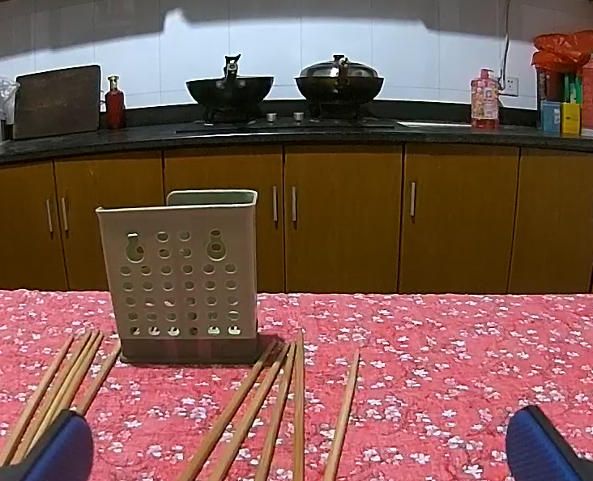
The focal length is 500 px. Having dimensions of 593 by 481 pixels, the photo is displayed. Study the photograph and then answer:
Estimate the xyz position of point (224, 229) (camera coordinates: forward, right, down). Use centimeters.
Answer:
(39.3, -5.7, -0.9)

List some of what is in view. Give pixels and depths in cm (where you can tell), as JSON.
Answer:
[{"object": "red floral tablecloth", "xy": [548, 397]}, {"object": "holder", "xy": [179, 275], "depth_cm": 40.4}]

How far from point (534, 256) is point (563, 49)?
952mm

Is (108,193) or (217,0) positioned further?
(217,0)

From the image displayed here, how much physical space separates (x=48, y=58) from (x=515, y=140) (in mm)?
1923

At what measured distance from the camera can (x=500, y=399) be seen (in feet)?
1.180

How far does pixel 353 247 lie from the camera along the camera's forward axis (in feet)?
5.252

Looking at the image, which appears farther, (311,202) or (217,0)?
(217,0)

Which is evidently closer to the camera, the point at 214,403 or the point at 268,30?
the point at 214,403

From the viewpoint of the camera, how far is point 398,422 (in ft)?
1.114

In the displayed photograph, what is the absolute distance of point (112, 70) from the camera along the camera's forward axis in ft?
6.375

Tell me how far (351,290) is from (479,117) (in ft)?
3.167

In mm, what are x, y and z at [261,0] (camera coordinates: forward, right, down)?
(1906, -147, -1005)

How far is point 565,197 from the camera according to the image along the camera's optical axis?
5.194 ft

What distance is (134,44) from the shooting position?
6.313 ft

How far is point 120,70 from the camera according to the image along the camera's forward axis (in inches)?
76.63

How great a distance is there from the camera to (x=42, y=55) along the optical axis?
1.904 metres

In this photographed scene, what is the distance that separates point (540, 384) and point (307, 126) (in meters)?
1.313
